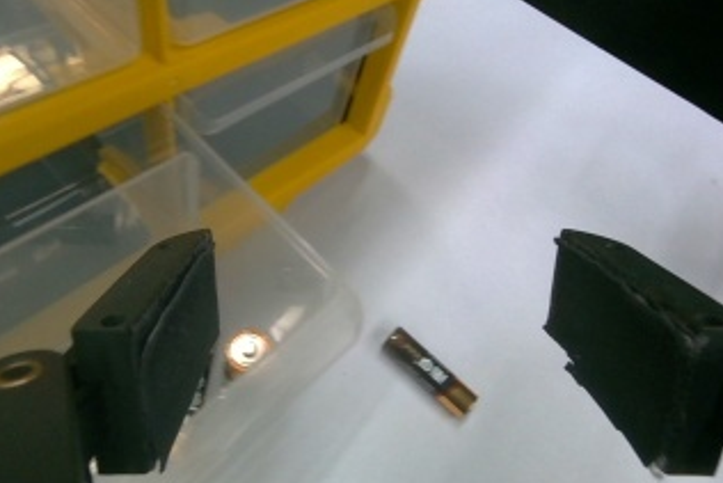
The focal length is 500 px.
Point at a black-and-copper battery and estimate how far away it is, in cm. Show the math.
Pixel: (454, 394)
Opposite edges: (391, 334), (468, 408)
Span in the image = sqrt((468 - 391)**2 + (408 - 334)**2) = 107 px
Physical span ~ 4.8 cm
Distance from the camera = focal length * physical span / span in the image = 500 * 4.8 / 107 = 22.4 cm
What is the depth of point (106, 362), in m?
0.064
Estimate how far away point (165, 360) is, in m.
0.073
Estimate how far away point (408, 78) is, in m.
0.368
